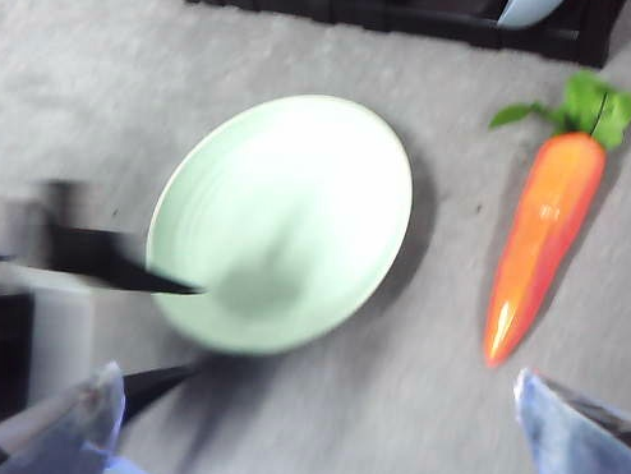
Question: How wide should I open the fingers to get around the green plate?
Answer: 20 cm, roughly.

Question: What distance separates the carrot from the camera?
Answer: It's about 35 cm away.

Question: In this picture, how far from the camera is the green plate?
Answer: 43 cm, roughly.

